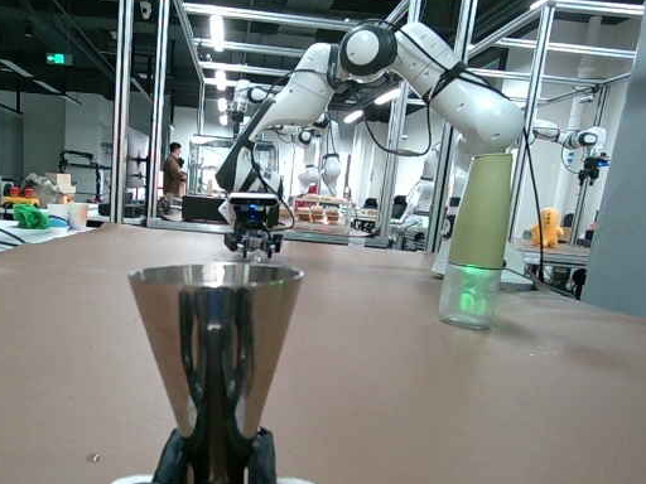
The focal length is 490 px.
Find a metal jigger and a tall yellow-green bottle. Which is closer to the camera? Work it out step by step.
Metal jigger: at (215, 316), depth ~ 11.5 cm
Tall yellow-green bottle: at (472, 275), depth ~ 66.4 cm
Depths: 11.5 < 66.4
Answer: metal jigger
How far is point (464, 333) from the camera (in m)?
0.636
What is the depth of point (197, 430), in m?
0.128
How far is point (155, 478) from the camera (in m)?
0.131
